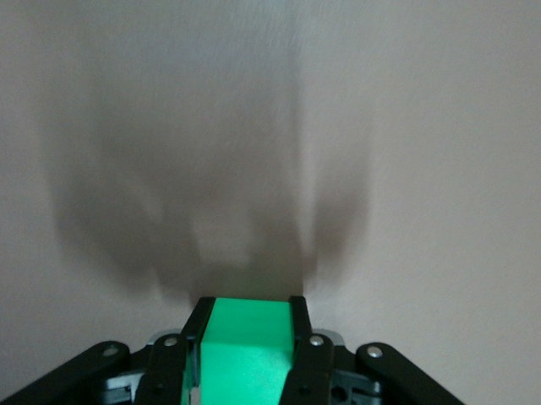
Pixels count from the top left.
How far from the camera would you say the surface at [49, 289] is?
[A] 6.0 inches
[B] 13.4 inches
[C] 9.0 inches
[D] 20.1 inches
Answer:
[A]
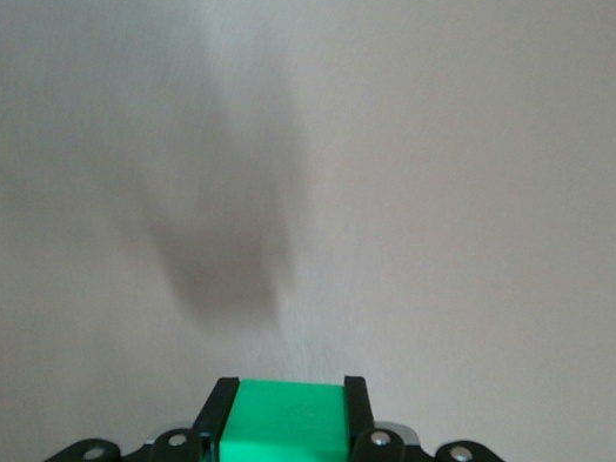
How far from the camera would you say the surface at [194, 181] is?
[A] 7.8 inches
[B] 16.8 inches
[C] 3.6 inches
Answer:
[A]
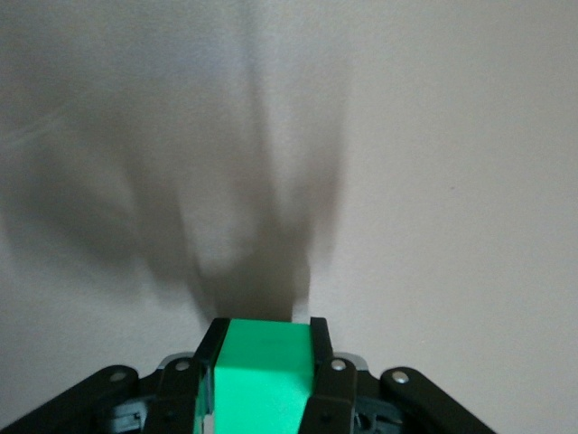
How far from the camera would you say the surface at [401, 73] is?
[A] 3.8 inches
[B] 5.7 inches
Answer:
[B]
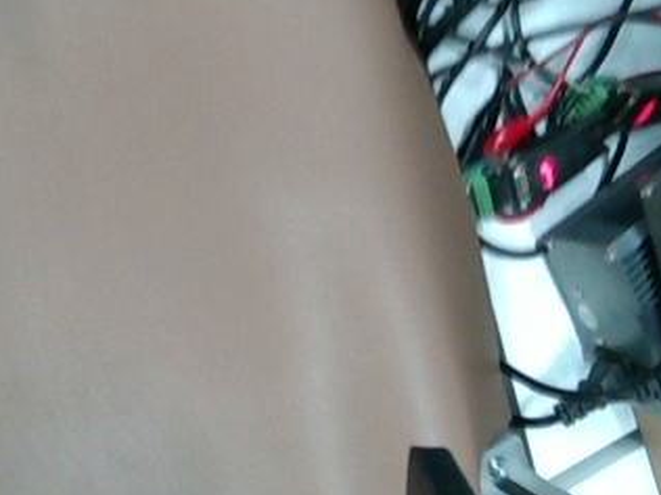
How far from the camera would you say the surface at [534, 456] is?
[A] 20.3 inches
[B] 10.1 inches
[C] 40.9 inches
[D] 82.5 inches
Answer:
[A]
